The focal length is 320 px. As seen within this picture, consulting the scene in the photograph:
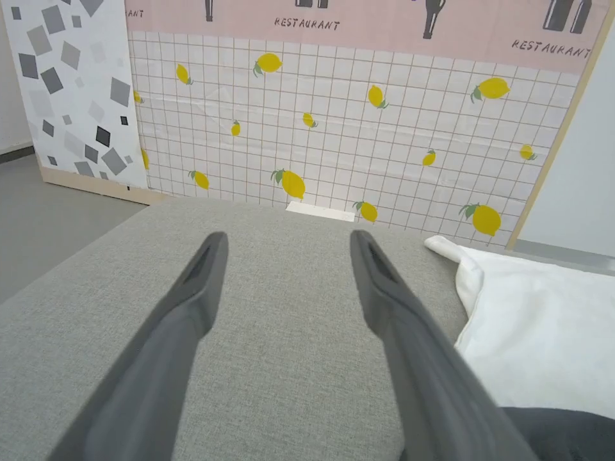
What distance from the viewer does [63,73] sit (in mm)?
1004

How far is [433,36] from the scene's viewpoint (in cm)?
79.0

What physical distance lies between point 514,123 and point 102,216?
54.62 inches

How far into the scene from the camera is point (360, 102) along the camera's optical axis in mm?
894

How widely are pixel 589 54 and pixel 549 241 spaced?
2.031 feet

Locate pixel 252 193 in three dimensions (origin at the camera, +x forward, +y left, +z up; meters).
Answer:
(1.104, 0.197, 0.134)

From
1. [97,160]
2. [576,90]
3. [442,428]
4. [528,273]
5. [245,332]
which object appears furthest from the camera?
[97,160]

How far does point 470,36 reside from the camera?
77.8cm

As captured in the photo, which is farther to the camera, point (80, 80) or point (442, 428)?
point (80, 80)

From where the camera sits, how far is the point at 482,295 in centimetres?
38.7

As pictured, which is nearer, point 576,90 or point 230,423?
point 230,423

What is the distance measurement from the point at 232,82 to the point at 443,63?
58.4cm

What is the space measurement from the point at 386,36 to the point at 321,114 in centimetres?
25.6

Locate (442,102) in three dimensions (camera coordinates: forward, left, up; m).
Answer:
(0.857, -0.355, 0.340)

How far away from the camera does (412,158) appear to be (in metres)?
0.944

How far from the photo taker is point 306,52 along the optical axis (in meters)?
0.855

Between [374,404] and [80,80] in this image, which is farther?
[80,80]

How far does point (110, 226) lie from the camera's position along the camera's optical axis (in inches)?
43.18

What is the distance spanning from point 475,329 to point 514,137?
0.737 m

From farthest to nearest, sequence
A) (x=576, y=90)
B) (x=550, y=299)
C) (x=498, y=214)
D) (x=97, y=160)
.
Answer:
1. (x=97, y=160)
2. (x=498, y=214)
3. (x=576, y=90)
4. (x=550, y=299)

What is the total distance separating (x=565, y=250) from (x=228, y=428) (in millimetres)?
1322

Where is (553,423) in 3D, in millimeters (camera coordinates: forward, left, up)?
(239, -177, -139)

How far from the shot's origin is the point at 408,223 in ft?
3.391
